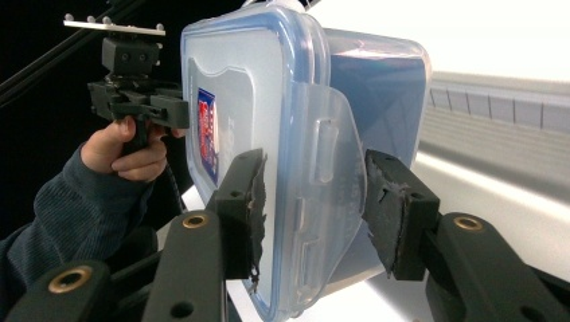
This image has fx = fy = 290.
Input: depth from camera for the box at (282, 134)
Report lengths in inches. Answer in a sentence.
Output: The distance from the camera to the box at (282, 134) is 3.5 in.
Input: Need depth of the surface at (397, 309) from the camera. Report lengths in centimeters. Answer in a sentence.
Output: Seen from the camera, the surface at (397, 309) lies at a depth of 26.6 cm.
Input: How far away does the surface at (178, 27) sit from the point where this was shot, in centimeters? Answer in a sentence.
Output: The distance from the camera to the surface at (178, 27) is 105.3 cm.
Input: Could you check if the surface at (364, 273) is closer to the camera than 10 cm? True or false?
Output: false
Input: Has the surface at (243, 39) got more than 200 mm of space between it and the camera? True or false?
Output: false
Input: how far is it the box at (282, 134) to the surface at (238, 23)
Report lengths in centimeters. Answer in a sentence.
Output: The distance from the box at (282, 134) to the surface at (238, 23) is 6.5 cm.
